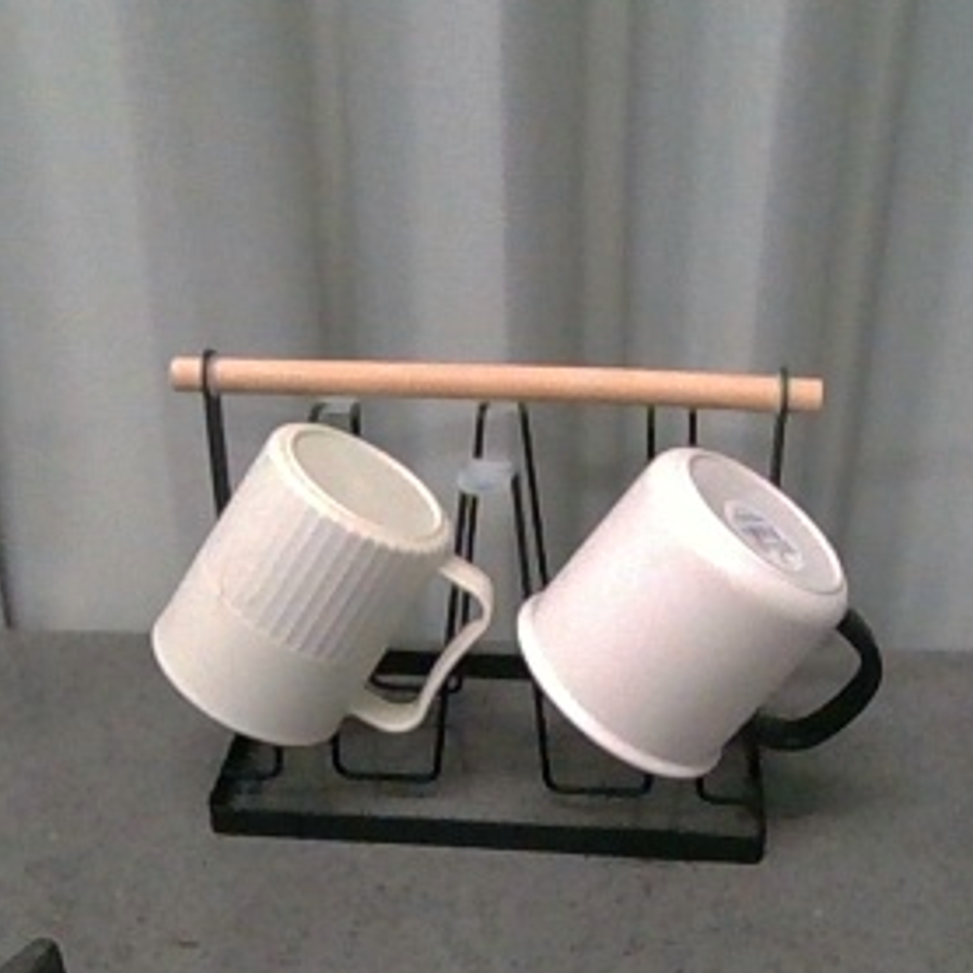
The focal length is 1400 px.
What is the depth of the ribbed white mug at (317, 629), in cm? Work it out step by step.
Actual size ≈ 11.6 cm
Opposite edges: (250, 737), (413, 476)
Size in pixels = √((413 - 250)² + (737 - 476)²) = 308 px
Distance = focal length × actual size / size in pixels = 1400 × 11.6 / 308 = 52.7 cm
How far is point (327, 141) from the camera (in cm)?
61.8
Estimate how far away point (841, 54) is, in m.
0.587
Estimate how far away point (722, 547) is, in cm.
46.1
